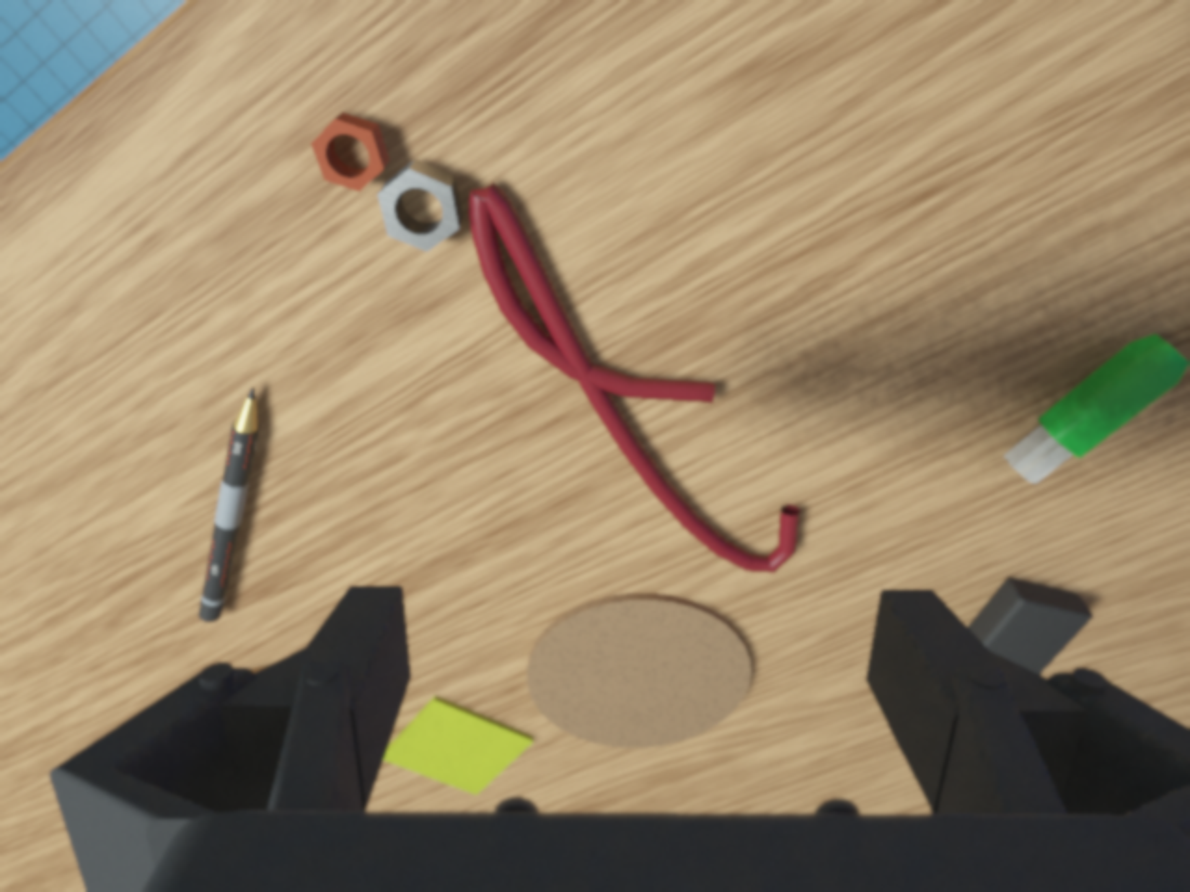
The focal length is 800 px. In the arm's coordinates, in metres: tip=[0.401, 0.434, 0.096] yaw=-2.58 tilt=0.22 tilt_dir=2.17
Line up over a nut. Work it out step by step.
Nut: at (408, 223)
Where the gripper would land: (619, 340)
Offset right in the image ~ -0.059 m
Offset up in the image ~ 0.037 m
Image right, in the arm's axes = (cos(yaw), sin(yaw)) = (cos(-2.58), sin(-2.58)) = (-0.846, -0.533)
Image up, in the arm's axes = (-sin(yaw), cos(yaw)) = (0.533, -0.846)
Move = offset right * image right + offset up * image up = -0.059 * (-0.846, -0.533) + 0.037 * (0.533, -0.846) = (0.070, 0.000) m
New position = tip + move = (0.401, 0.434) + (0.070, 0.000) = (0.471, 0.434) m
Length of the move = sqrt(0.070**2 + 0.000**2) = 0.070 m
Already lined up (within 0.02 m)? 0.070 >= 0.02, so no
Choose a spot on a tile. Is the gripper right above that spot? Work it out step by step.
Tile: at (456, 746)
Where the gripper would land: (619, 340)
Offset right in the image ~ -0.066 m
Offset up in the image ~ -0.198 m
Image right, in the arm's axes = (cos(yaw), sin(yaw)) = (cos(-2.58), sin(-2.58)) = (-0.846, -0.533)
Image up, in the arm's axes = (-sin(yaw), cos(yaw)) = (0.533, -0.846)
Move = offset right * image right + offset up * image up = -0.066 * (-0.846, -0.533) + (-0.198) * (0.533, -0.846) = (-0.050, 0.203) m
New position = tip + move = (0.401, 0.434) + (-0.050, 0.203) = (0.351, 0.637) m
Length of the move = sqrt((-0.050)**2 + 0.203**2) = 0.209 m
Lined up (within 0.02 m)? 0.209 >= 0.02, so no
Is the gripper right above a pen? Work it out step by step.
Pen: at (229, 510)
Where the gripper would land: (619, 340)
Offset right in the image ~ -0.130 m
Offset up in the image ~ -0.061 m
Image right, in the arm's axes = (cos(yaw), sin(yaw)) = (cos(-2.58), sin(-2.58)) = (-0.846, -0.533)
Image up, in the arm's axes = (-sin(yaw), cos(yaw)) = (0.533, -0.846)
Move = offset right * image right + offset up * image up = -0.130 * (-0.846, -0.533) + (-0.061) * (0.533, -0.846) = (0.077, 0.121) m
New position = tip + move = (0.401, 0.434) + (0.077, 0.121) = (0.478, 0.555) m
Length of the move = sqrt(0.077**2 + 0.121**2) = 0.143 m
Lined up (within 0.02 m)? 0.143 >= 0.02, so no
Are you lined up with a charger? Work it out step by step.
Charger: at (1031, 621)
Where the gripper would land: (619, 340)
Offset right in the image ~ 0.154 m
Offset up in the image ~ -0.106 m
Image right, in the arm's axes = (cos(yaw), sin(yaw)) = (cos(-2.58), sin(-2.58)) = (-0.846, -0.533)
Image up, in the arm's axes = (-sin(yaw), cos(yaw)) = (0.533, -0.846)
Move = offset right * image right + offset up * image up = 0.154 * (-0.846, -0.533) + (-0.106) * (0.533, -0.846) = (-0.187, 0.008) m
New position = tip + move = (0.401, 0.434) + (-0.187, 0.008) = (0.214, 0.442) m
Length of the move = sqrt((-0.187)**2 + 0.008**2) = 0.187 m
Lined up (within 0.02 m)? 0.187 >= 0.02, so no
